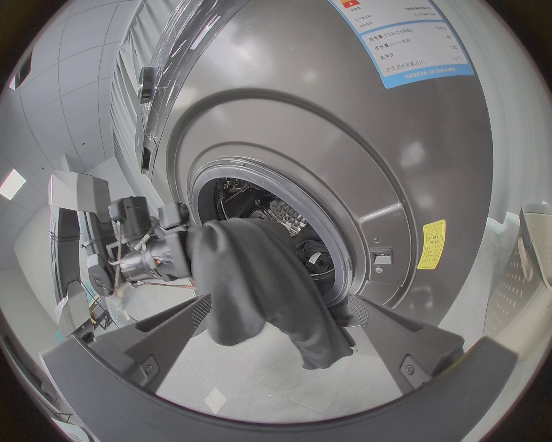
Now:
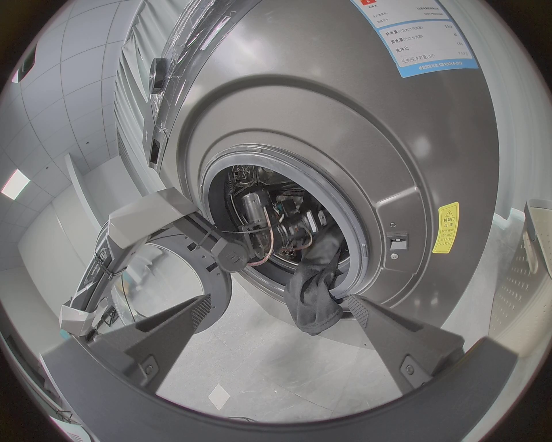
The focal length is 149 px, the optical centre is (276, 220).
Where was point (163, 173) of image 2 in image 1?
[155, 179]
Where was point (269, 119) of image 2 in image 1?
[251, 133]
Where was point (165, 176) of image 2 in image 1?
[157, 182]
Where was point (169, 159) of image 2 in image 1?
[160, 166]
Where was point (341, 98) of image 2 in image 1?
[321, 112]
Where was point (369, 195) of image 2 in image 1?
[352, 211]
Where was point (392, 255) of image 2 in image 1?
[377, 269]
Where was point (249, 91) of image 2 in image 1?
[231, 104]
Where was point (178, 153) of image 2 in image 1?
[167, 161]
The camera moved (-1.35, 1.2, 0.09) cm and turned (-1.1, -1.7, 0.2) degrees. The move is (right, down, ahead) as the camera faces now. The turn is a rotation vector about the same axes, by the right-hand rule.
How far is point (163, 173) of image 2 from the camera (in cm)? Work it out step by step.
Match in image 1: (155, 179)
Lens distortion: too large to triangulate
Depth ≈ 33.0 cm
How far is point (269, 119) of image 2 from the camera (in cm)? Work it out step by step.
Match in image 1: (251, 133)
Lens distortion: too large to triangulate
Depth ≈ 12.7 cm
